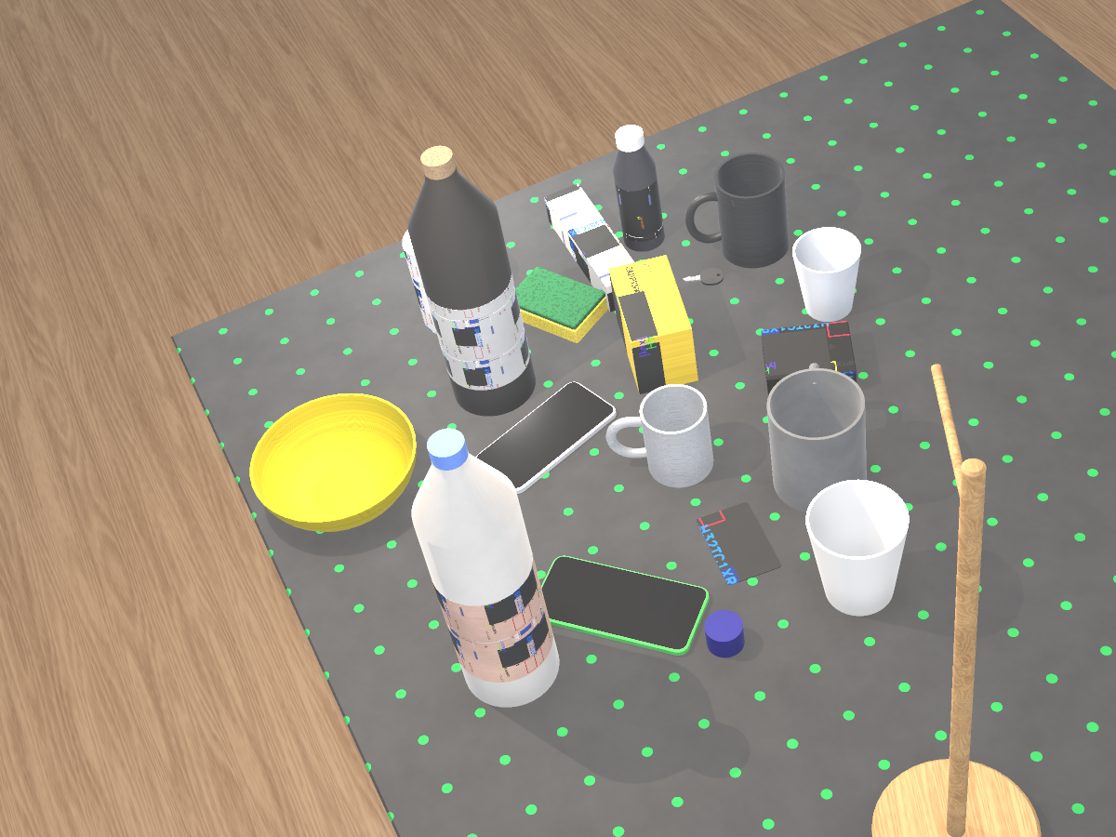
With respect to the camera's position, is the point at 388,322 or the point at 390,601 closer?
the point at 390,601

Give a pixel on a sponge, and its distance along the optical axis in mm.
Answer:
(560, 304), 1827 mm

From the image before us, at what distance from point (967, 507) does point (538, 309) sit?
2.744 feet

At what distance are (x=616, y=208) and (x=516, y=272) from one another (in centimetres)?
14.6

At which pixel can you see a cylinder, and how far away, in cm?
[724, 633], 151.3 cm

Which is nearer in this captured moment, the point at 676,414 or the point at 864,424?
the point at 864,424

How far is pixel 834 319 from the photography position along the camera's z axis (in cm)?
178.5

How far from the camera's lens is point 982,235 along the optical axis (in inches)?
72.49

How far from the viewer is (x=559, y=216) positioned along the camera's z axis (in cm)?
190.6

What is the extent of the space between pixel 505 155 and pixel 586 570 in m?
1.850

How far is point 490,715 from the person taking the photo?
1521 millimetres

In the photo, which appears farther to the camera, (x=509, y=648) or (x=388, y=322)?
(x=388, y=322)

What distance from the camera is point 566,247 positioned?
6.320 feet

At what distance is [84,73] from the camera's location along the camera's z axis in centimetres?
374.1

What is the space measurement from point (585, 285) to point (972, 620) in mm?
791

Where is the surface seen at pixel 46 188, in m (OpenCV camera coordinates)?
(-1.048, -0.471, 3.479)

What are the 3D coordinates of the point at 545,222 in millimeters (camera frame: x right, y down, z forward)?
(-14, -226, 1962)

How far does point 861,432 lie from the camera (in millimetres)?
1567

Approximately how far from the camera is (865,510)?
1528mm
